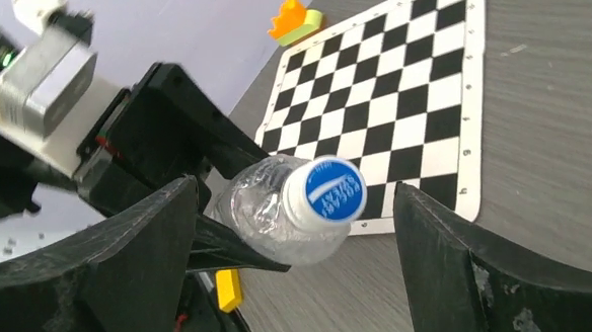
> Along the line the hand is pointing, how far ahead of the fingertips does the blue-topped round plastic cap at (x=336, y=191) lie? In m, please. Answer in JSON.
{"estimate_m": 0.025}
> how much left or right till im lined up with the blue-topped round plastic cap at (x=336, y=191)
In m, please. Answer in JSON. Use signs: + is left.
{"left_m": -0.018}
